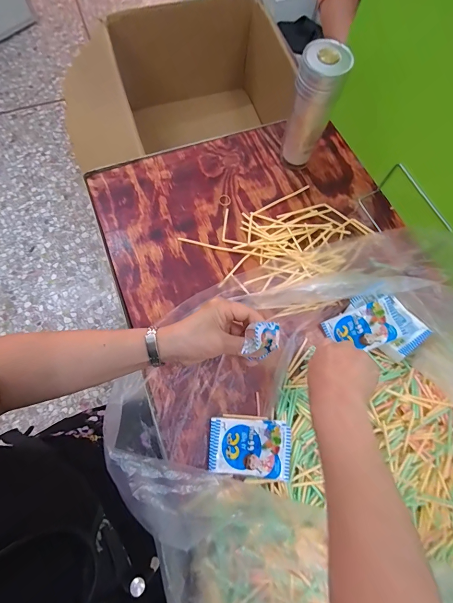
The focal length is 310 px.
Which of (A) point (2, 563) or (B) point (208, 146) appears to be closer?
(A) point (2, 563)

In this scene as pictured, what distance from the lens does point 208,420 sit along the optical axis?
1.473 ft

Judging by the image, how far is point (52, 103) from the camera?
135.4 cm

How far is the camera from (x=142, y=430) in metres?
0.478

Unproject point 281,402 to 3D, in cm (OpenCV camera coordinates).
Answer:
(7.9, 14.5, 44.9)

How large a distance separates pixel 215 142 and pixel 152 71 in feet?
1.744

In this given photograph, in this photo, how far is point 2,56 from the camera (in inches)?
56.56

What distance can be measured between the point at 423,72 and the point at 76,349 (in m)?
0.576

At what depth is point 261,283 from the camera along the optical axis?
0.511 metres

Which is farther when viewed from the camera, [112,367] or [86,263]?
[86,263]

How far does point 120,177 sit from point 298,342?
431mm

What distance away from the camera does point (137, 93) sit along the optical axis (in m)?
0.961

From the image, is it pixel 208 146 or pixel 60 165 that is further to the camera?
pixel 60 165

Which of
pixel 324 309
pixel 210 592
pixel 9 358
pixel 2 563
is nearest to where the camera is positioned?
pixel 2 563

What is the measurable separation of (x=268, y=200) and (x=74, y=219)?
95.8 centimetres

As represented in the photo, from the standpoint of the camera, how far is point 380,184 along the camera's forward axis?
55.2 centimetres

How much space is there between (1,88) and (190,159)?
1409 millimetres

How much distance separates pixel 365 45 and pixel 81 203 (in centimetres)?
111.7

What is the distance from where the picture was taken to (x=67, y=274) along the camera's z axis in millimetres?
1167

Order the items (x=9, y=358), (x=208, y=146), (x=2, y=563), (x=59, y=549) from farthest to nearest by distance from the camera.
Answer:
(x=208, y=146)
(x=9, y=358)
(x=59, y=549)
(x=2, y=563)

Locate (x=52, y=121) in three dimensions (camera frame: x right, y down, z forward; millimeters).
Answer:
(-746, -773, 1343)

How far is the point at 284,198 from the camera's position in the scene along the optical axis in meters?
0.567

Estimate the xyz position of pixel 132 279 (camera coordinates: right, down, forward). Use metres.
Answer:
(-0.155, -0.036, 0.514)
